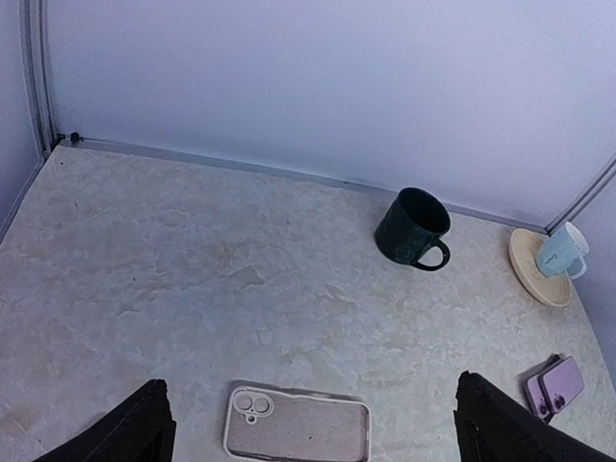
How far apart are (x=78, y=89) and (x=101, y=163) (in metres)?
0.127

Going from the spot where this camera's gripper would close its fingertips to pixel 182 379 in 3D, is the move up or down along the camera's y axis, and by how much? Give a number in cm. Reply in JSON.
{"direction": "down", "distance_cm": 9.7}

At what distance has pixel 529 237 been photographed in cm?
65.7

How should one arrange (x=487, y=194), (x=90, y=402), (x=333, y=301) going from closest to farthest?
(x=90, y=402)
(x=333, y=301)
(x=487, y=194)

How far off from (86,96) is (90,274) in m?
0.287

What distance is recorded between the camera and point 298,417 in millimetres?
315

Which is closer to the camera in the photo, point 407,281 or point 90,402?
point 90,402

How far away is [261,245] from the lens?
1.447 ft

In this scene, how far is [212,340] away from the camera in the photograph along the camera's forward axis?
13.41 inches

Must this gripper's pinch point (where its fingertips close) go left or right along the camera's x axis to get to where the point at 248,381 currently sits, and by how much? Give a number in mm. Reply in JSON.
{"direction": "left", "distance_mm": 63}

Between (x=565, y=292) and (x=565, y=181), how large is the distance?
270 mm

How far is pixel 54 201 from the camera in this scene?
0.371 meters

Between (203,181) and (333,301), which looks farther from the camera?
(203,181)

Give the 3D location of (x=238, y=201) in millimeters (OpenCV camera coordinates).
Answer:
(-101, -43, 478)

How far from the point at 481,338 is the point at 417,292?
131 mm

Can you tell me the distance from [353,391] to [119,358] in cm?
25.4

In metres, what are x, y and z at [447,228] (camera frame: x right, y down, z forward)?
(0.197, -0.004, 0.458)

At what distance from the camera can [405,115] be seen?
51.1cm

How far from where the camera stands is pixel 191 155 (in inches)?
20.41

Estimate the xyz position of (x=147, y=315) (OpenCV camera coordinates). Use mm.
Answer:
(-174, 90, 332)

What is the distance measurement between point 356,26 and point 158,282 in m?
0.408

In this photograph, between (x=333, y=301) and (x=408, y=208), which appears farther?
(x=408, y=208)

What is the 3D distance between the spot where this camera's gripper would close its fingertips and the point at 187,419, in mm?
254

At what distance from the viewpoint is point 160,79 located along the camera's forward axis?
16.57 inches

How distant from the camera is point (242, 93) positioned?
460 millimetres

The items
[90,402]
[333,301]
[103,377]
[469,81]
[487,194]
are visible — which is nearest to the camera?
[90,402]

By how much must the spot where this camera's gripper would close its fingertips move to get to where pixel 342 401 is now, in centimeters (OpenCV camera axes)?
(3.5, 13.5, 24.4)
